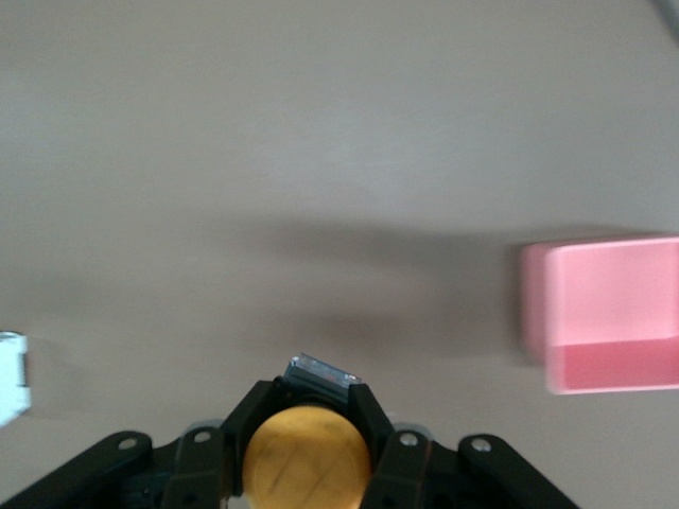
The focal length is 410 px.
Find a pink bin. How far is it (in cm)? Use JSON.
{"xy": [610, 313], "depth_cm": 35.3}
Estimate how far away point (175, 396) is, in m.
0.39
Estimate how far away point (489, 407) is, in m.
0.37
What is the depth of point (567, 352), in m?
0.35
